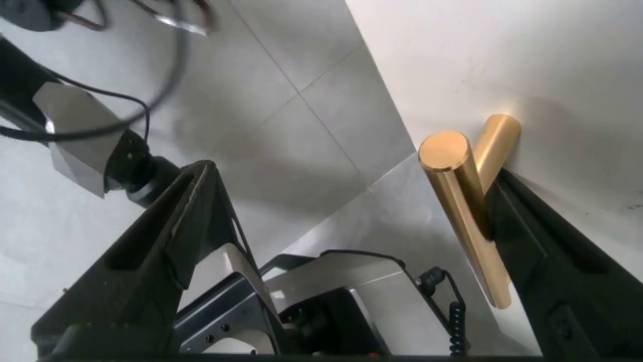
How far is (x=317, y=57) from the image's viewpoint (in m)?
0.622

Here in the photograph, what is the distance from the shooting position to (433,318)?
0.635 metres

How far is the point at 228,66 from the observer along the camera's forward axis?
22.87 inches

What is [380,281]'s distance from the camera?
689 mm

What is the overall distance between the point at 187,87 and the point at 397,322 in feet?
1.958

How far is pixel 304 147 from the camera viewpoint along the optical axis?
0.761 metres

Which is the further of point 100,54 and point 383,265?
point 383,265

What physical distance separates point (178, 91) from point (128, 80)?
0.079 meters

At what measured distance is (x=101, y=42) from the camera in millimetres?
496

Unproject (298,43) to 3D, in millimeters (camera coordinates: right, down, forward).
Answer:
(-38, -246, 591)

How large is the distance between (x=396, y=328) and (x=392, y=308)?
38 mm

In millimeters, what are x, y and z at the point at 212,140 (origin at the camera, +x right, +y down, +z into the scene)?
(-221, -83, 677)

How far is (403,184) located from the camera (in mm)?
877

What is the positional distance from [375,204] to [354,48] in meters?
0.423

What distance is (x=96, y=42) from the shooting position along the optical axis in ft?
1.623

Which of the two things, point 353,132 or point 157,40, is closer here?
point 157,40

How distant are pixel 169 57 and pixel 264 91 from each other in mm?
173

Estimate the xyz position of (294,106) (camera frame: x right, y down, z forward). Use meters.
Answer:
(-0.052, -0.153, 0.677)

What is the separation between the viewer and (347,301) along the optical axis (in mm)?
697

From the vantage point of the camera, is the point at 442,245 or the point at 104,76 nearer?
the point at 104,76

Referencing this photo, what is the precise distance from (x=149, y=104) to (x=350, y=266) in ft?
1.689
